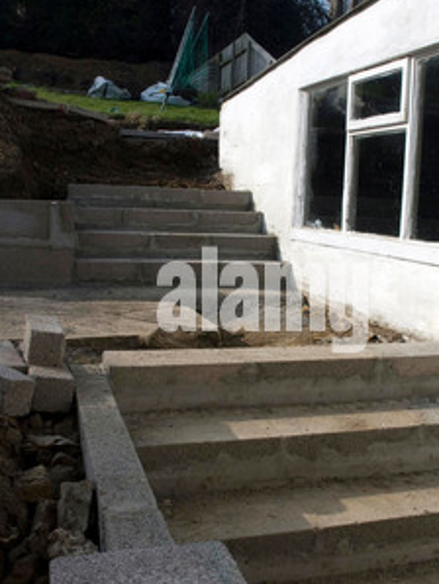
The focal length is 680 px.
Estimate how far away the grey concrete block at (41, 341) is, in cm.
380.1
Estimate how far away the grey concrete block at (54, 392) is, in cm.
363.1
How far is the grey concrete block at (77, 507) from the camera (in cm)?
272.1
